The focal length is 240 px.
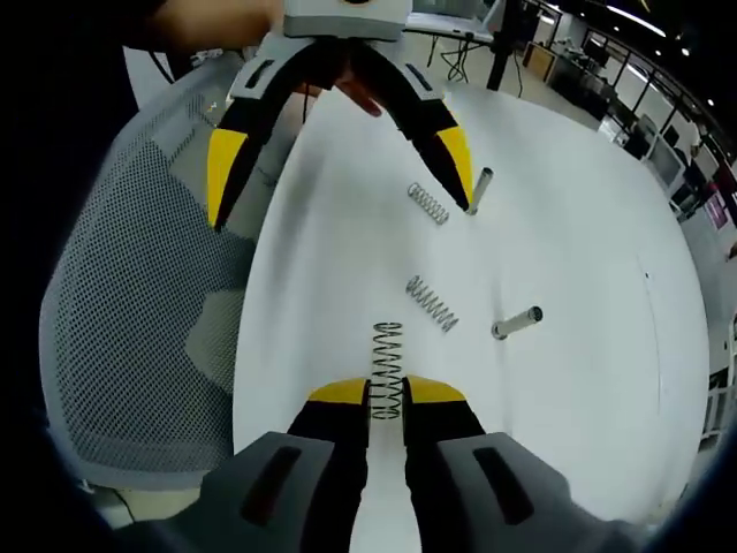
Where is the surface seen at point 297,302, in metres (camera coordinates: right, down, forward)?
(-0.068, 0.026, 0.198)

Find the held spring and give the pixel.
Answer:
(387, 366)

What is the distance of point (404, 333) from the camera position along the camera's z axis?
190 millimetres

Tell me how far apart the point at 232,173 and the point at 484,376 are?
22.1 centimetres

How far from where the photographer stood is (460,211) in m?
0.246

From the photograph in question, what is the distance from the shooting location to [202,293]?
0.621ft

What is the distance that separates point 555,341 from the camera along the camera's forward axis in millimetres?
186

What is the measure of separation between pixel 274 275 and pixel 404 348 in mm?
130

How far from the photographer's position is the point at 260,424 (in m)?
0.152

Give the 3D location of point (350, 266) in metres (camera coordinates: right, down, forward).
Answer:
(-0.024, -0.005, 0.214)

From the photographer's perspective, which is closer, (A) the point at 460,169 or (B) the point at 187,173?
(A) the point at 460,169

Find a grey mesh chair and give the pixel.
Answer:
(150, 265)

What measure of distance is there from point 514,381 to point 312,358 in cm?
17.1

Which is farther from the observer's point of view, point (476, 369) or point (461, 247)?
point (461, 247)

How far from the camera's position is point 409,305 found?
20.1 cm

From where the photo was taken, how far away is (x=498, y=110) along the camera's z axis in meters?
0.374

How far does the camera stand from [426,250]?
0.732 ft

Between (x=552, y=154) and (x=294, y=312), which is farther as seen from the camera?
(x=552, y=154)

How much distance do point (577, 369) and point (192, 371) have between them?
37.4cm
